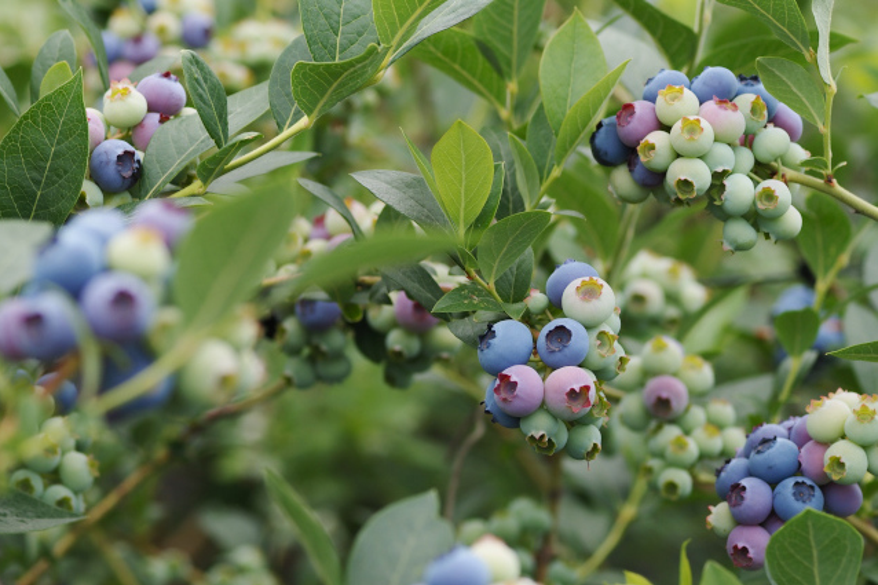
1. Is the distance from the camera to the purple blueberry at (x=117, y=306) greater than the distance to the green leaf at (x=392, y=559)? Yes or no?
no
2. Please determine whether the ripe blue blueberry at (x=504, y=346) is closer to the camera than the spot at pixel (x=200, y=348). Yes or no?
no
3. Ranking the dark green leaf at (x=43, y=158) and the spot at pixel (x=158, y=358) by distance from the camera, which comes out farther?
the dark green leaf at (x=43, y=158)
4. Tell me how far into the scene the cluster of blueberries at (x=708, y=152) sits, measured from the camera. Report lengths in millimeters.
367 millimeters
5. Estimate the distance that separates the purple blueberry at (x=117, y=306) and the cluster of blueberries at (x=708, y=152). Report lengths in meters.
0.184 meters
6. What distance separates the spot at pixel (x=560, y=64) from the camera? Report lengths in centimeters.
38.4 centimeters
